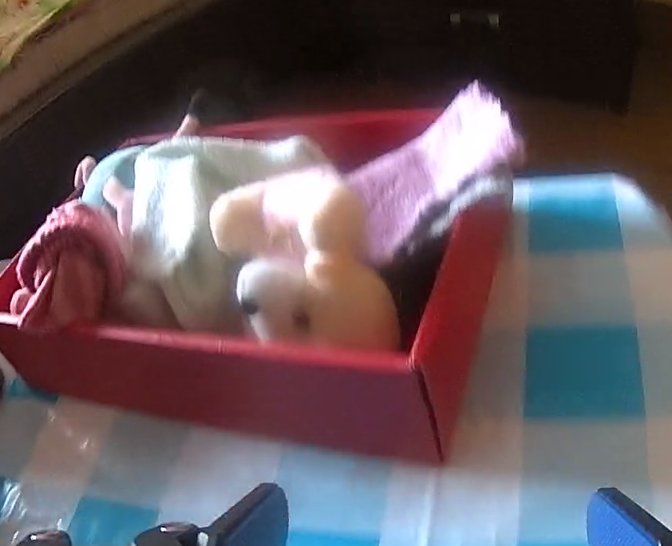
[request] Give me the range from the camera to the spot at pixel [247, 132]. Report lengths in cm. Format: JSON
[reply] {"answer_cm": 38}
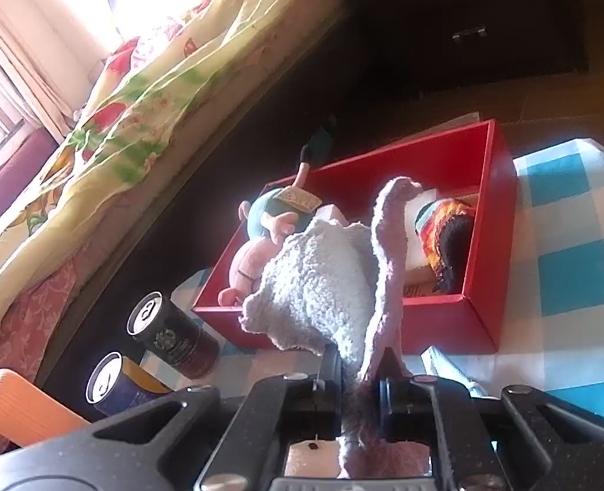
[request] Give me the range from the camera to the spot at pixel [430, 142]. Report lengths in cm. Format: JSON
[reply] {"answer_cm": 37}
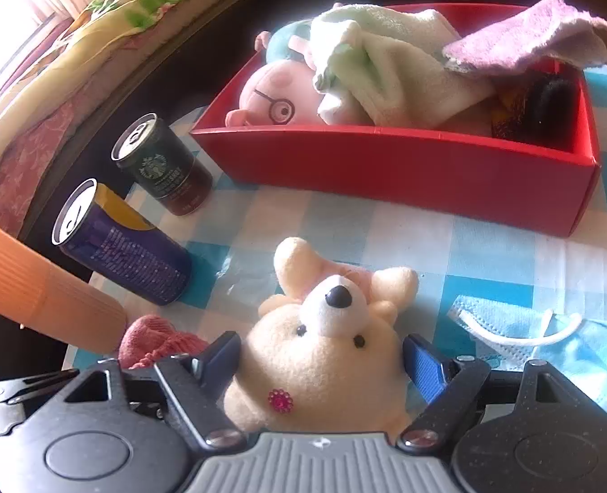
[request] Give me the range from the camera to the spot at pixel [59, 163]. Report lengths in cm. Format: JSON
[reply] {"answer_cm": 42}
